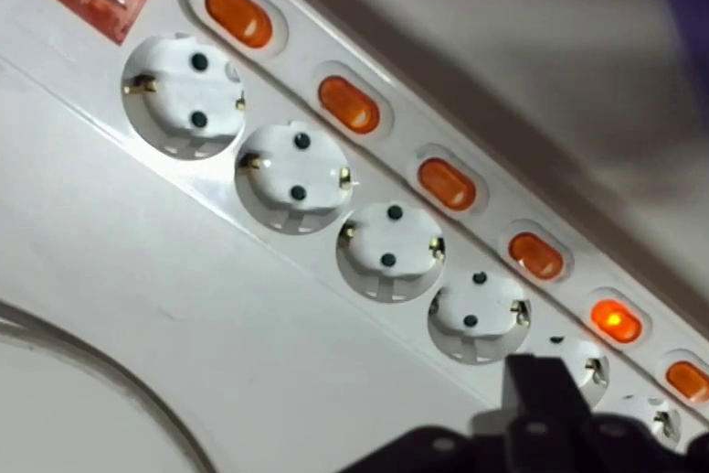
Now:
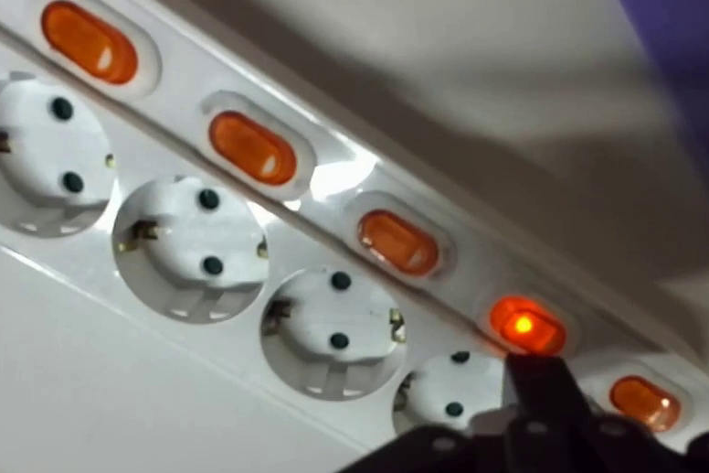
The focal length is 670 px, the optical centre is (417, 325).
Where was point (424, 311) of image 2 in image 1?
[545, 305]
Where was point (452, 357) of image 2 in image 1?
[551, 338]
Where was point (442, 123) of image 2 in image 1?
[560, 166]
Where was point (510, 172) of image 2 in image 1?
[603, 205]
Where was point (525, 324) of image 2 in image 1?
[615, 319]
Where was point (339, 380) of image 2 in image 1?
[469, 349]
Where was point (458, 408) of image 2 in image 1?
hidden
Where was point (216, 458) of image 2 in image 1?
[346, 403]
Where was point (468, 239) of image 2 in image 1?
[581, 256]
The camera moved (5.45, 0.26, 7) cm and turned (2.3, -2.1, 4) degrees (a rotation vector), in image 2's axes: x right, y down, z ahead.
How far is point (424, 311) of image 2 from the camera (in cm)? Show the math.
Same point in image 1: (545, 305)
Lens distortion: small
Without the rotation = (545, 305) rotated by (-2.3, 2.1, -4) degrees = (570, 322)
Parallax in x = 570 - 424 = 146 px
Pixels from centre = 570 - 417 = 153 px
Depth = (focal length * move right - pixels from centre * move ahead) / parallax = (670 * 5.45 - 153 * 7) / 146 = (3651.5 - 1071) / 146 = 2580.5 / 146 = 17.7 cm
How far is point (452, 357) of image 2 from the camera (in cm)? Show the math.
Same point in image 1: (551, 338)
Lens distortion: small
Without the rotation = (551, 338) rotated by (-2.3, 2.1, -4) degrees = (578, 355)
Parallax in x = 578 - 452 = 126 px
Pixels from centre = 578 - 417 = 161 px
Depth = (focal length * move right - pixels from centre * move ahead) / parallax = (670 * 5.45 - 161 * 7) / 126 = (3651.5 - 1127) / 126 = 2524.5 / 126 = 20.0 cm
